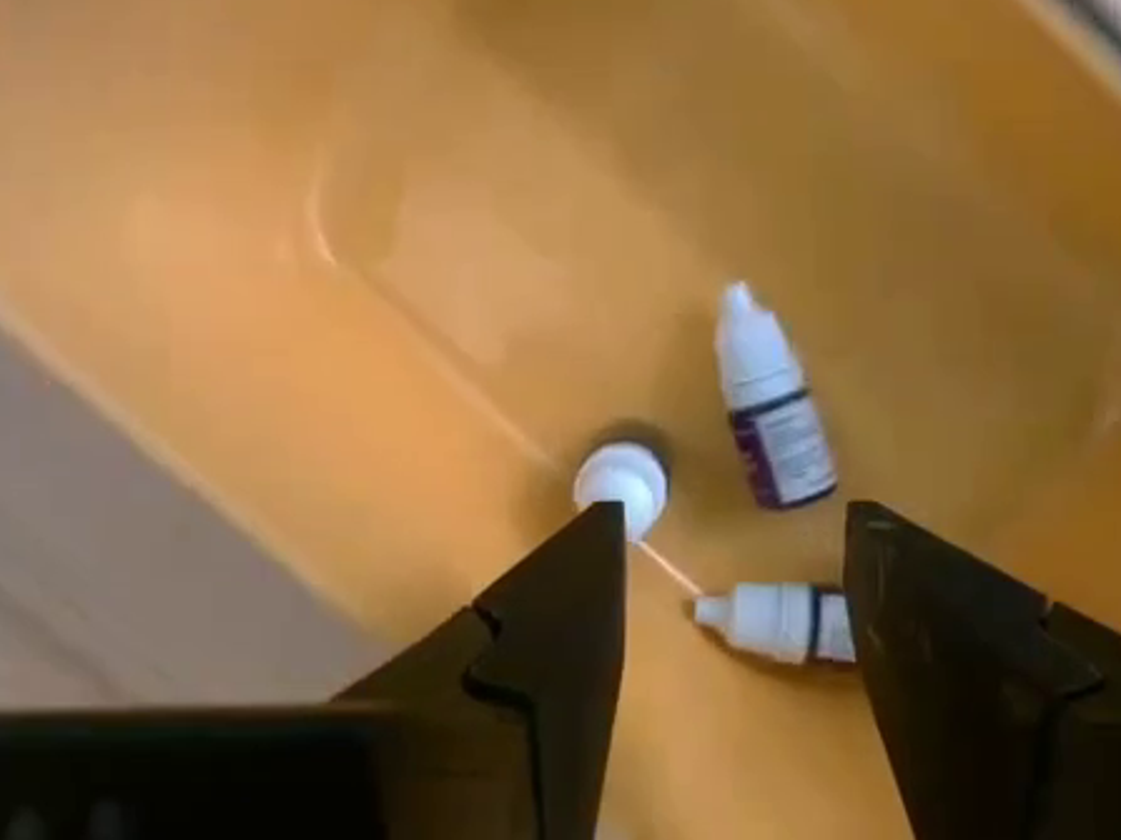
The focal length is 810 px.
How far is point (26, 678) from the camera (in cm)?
20.3
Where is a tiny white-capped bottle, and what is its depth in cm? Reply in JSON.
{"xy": [783, 620], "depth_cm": 17.9}
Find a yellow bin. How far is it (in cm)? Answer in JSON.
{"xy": [364, 181], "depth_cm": 18.2}
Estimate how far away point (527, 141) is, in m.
0.181
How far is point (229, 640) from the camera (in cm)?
20.1
